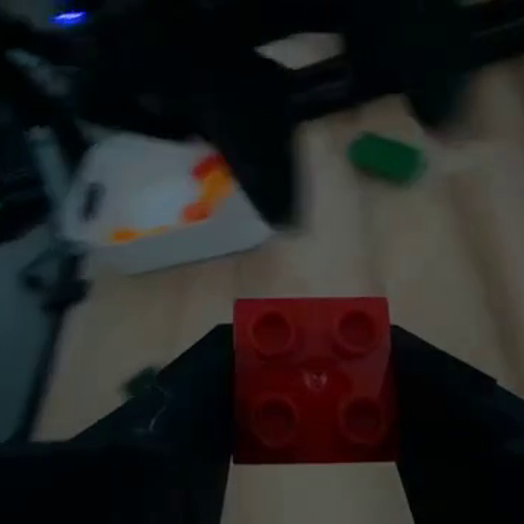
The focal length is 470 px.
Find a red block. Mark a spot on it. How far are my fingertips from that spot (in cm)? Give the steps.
Where the fingertips would meet: at (311, 344), depth ≈ 10.9 cm
Red block: at (313, 379), depth ≈ 8.8 cm
Forward = object depth − fingertip depth = 8.8 − 10.9 = -2.1 cm
Right of the fingertips ≈ -0.2 cm
Down from the fingertips ≈ 0.3 cm
Distance = √(forward² + right² + down²) = √((-2.1)² + (-0.2)² + 0.3²) = 2.1 cm
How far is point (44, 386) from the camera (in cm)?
46.4
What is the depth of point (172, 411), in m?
0.066
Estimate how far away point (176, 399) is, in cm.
6.9
